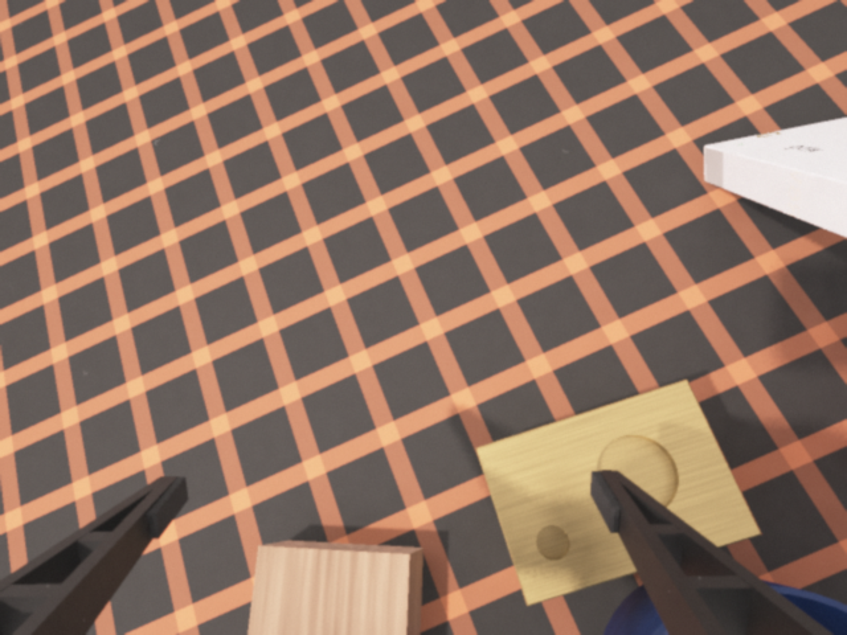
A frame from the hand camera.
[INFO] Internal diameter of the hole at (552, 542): 1 cm
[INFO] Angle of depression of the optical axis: 69°
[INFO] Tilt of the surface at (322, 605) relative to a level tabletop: 0°
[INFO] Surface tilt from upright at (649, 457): 90°
